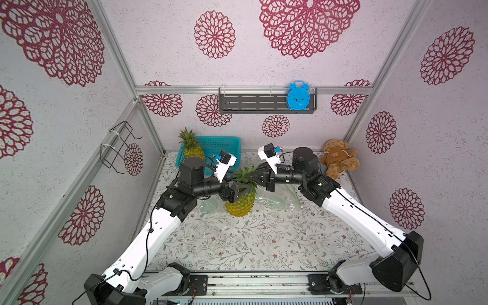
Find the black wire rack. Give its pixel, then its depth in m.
(107, 152), 0.734 m
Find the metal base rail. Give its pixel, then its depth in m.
(296, 285), 0.769 m
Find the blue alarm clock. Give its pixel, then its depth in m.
(298, 96), 0.902 m
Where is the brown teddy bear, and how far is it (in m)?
(340, 158), 1.075 m
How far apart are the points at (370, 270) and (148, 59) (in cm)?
113.5
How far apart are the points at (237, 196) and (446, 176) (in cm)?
70.4
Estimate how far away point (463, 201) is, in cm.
58.8
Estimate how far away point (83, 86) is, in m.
0.662
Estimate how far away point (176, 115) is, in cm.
107.3
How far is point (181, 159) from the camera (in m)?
1.084
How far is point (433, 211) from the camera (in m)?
0.680
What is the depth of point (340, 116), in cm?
109.4
